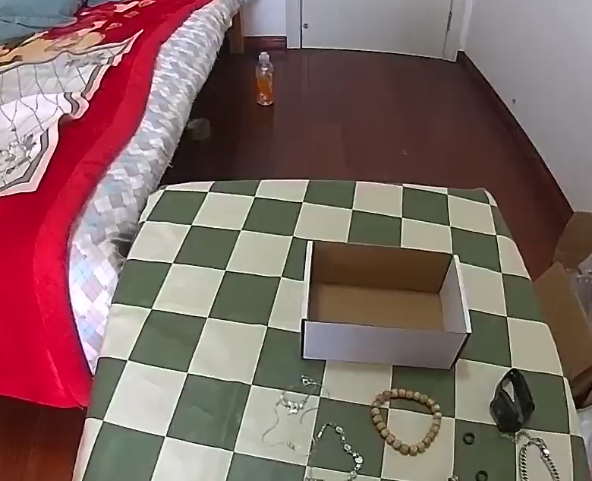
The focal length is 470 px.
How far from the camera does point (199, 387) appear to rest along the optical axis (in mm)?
472

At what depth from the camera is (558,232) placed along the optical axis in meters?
1.37

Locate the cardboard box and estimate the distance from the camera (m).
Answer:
(384, 346), 0.472 m

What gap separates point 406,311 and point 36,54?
57.31 inches

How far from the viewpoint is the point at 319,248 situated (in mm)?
544

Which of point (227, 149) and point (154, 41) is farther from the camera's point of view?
point (227, 149)

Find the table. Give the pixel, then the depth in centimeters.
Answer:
(203, 323), 53.4 centimeters

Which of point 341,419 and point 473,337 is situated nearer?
point 341,419

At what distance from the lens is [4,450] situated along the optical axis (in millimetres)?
804

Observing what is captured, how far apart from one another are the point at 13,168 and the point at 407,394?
2.402ft

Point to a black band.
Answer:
(511, 400)

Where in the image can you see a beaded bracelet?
(404, 420)

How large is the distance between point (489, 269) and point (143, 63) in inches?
35.26

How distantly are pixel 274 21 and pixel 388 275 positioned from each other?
84.21 inches

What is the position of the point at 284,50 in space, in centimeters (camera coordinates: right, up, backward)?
(-5.5, 104.0, -238.4)

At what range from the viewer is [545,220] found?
141.3 centimetres

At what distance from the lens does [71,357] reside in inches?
24.51

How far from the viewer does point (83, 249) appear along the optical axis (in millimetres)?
601

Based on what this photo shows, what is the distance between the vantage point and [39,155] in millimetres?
719

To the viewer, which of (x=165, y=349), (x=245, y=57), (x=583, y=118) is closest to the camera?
(x=165, y=349)

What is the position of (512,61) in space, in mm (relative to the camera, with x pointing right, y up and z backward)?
(907, 816, -1750)
